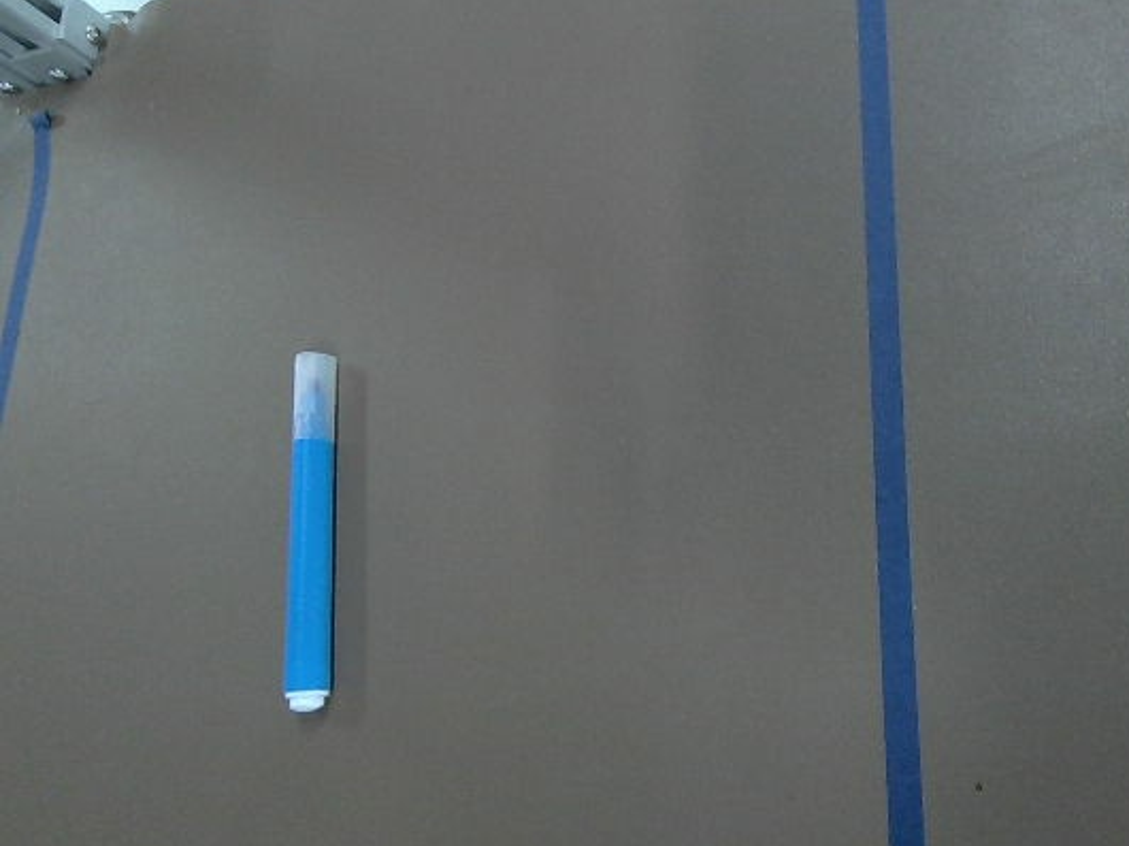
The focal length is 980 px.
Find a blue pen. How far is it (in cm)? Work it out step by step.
Location: (314, 369)
Edge pixels: (307, 710), (314, 353)
Size in pixels = √((314 − 307)² + (710 − 353)²) = 357 px
Physical size ≈ 13.5 cm
Distance from the camera = focal length × physical size ÷ size in pixels = 980 × 13.5 ÷ 357 = 37.1 cm
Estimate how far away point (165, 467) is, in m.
0.406
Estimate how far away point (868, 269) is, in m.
0.332
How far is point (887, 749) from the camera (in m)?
0.290
